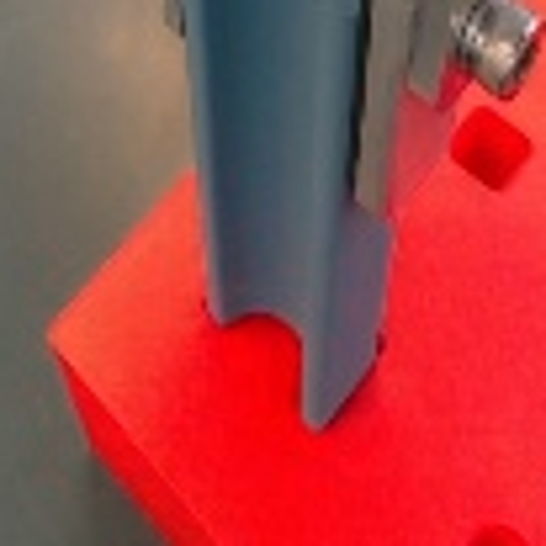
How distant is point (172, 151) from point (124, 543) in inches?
4.24

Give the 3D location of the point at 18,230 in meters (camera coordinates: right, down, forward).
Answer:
(-0.087, -0.011, 0.281)

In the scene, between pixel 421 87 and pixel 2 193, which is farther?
pixel 2 193

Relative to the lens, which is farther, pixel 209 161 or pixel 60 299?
pixel 60 299

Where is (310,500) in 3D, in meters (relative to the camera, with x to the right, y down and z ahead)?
(0.008, 0.038, 0.186)

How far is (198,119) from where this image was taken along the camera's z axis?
0.524 feet

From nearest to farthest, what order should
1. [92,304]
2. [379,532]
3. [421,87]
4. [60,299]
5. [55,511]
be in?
[421,87] → [379,532] → [92,304] → [55,511] → [60,299]

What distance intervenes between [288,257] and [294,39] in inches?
1.95

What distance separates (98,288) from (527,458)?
0.357 feet

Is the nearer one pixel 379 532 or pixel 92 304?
pixel 379 532

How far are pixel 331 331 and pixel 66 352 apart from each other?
0.243ft

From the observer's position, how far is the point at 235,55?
148mm

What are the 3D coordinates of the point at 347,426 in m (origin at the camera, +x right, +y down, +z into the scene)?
(0.017, 0.027, 0.193)

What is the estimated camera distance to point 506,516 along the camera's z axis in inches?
7.17

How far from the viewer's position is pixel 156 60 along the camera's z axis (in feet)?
1.02

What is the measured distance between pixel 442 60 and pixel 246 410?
0.10m

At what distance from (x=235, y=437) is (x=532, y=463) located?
0.220ft

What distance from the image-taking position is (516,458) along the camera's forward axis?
0.19m

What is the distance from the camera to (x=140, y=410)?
197 millimetres

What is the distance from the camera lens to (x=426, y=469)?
18.7 centimetres

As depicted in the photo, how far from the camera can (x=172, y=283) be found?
212 millimetres

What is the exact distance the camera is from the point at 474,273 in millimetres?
209

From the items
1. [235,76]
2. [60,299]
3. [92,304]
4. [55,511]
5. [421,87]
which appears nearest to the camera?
[421,87]
